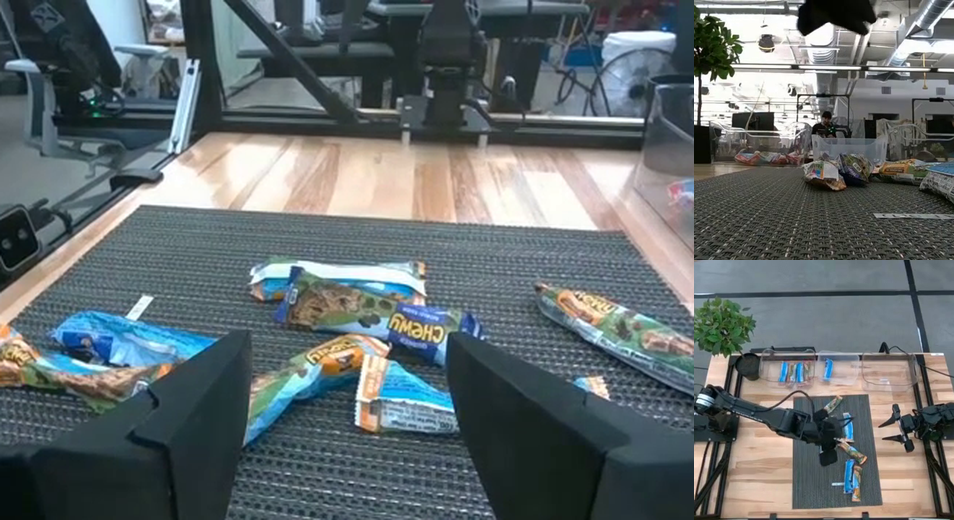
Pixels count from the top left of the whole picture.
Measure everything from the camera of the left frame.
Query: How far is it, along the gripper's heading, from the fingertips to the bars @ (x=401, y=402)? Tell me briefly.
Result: Close to 11.3 centimeters.
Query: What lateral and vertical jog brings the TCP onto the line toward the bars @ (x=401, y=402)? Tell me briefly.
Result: 4.0 centimeters to the right and 9.8 centimeters down to line up with the bars @ (x=401, y=402).
